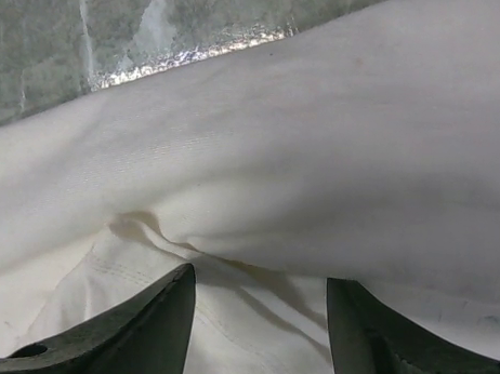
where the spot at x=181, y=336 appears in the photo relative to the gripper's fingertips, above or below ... Below.
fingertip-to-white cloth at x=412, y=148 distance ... 7 centimeters.
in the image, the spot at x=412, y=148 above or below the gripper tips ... Above.
